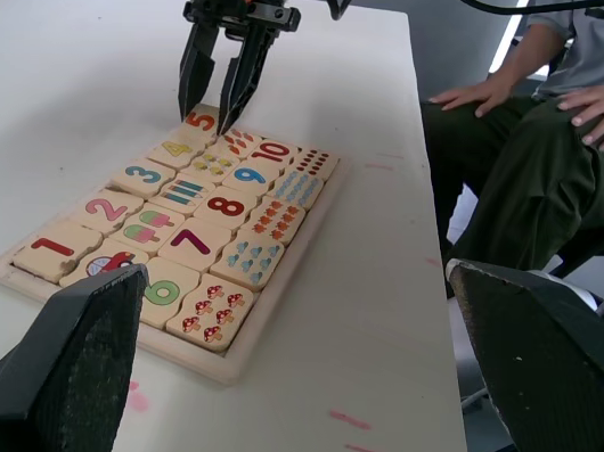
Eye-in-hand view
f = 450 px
which of the puzzle board and the tile at (213, 313) does the camera see from farther away The farther one is the puzzle board.
Verify: width of the tile at (213, 313) > 6 cm? No
